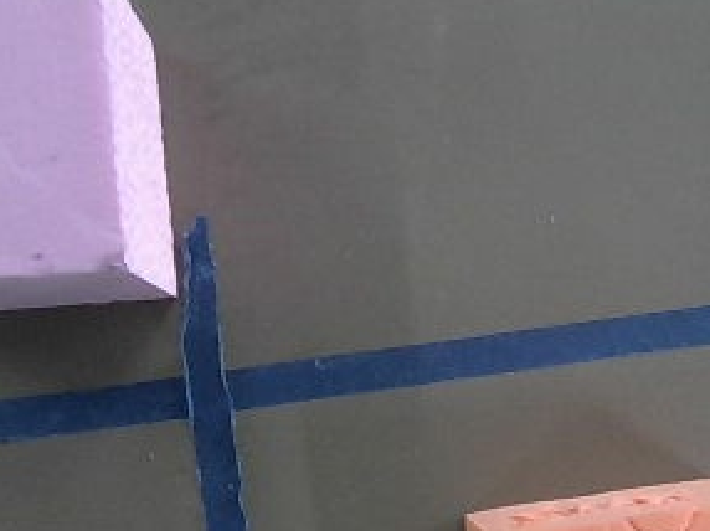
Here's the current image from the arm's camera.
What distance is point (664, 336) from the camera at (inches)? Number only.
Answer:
10.4
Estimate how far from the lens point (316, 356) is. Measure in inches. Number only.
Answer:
10.3
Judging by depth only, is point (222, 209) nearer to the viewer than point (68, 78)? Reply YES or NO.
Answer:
NO.
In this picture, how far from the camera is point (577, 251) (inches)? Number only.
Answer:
10.5
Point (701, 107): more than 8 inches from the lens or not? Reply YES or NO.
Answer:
YES.
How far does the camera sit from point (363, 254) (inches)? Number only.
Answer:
10.4
